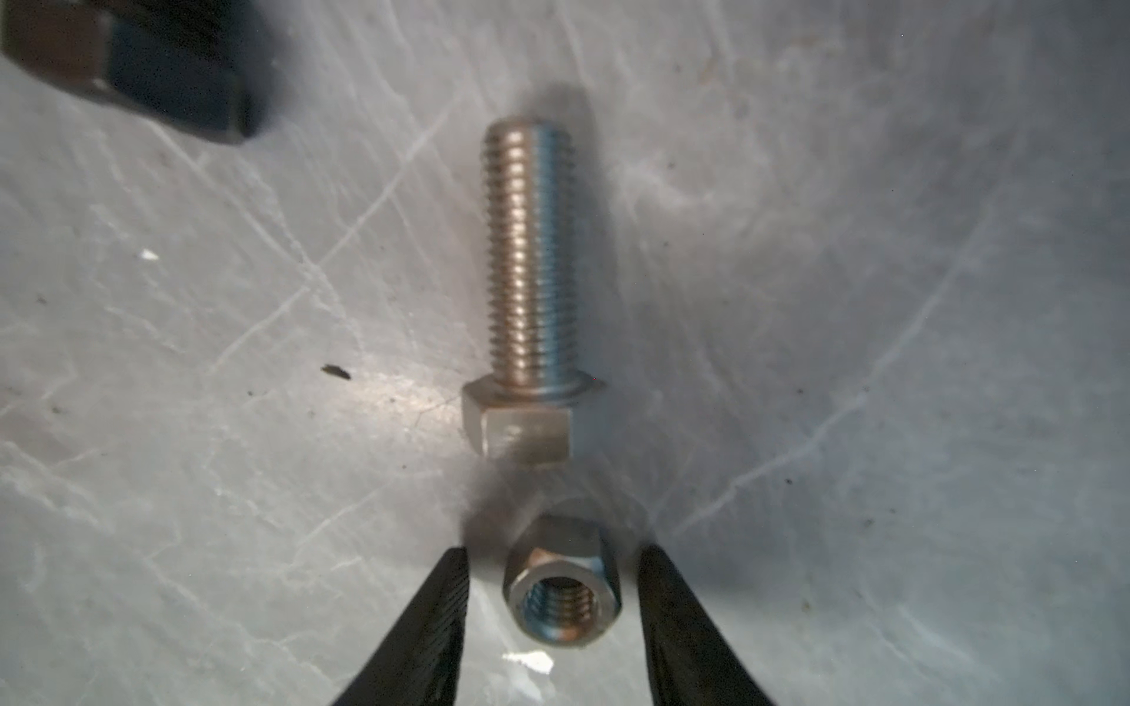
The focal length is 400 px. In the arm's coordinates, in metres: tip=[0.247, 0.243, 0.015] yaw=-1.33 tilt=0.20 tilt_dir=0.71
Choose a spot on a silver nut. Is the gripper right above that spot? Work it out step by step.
Silver nut: at (562, 590)
Going straight down, the gripper lands at: (548, 569)
Offset right in the picture ≈ 0.003 m
Offset up in the picture ≈ -0.004 m
Picture right, in the arm's axes = (cos(yaw), sin(yaw)) = (cos(-1.33), sin(-1.33)) = (0.238, -0.971)
Picture up, in the arm's axes = (-sin(yaw), cos(yaw)) = (0.971, 0.238)
Move = offset right · picture right + offset up · picture up = 0.003 · (0.238, -0.971) + (-0.004) · (0.971, 0.238) = (-0.003, -0.004) m
Target = tip + move = (0.247, 0.243) + (-0.003, -0.004) = (0.244, 0.239) m
Distance to move = √((-0.003)² + (-0.004)²) = 0.005 m
Lined up (within 0.02 m)? 0.005 < 0.02, so yes
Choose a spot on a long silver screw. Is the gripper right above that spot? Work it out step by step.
Long silver screw: at (532, 257)
Going straight down, the gripper lands at: (548, 569)
Offset right in the picture ≈ -0.002 m
Offset up in the picture ≈ 0.069 m
Picture right, in the arm's axes = (cos(yaw), sin(yaw)) = (cos(-1.33), sin(-1.33)) = (0.238, -0.971)
Picture up, in the arm's axes = (-sin(yaw), cos(yaw)) = (0.971, 0.238)
Move = offset right · picture right + offset up · picture up = -0.002 · (0.238, -0.971) + 0.069 · (0.971, 0.238) = (0.067, 0.018) m
Target = tip + move = (0.247, 0.243) + (0.067, 0.018) = (0.314, 0.261) m
Distance to move = √(0.067² + 0.018²) = 0.069 m
Lined up (within 0.02 m)? 0.069 ≥ 0.02, so no
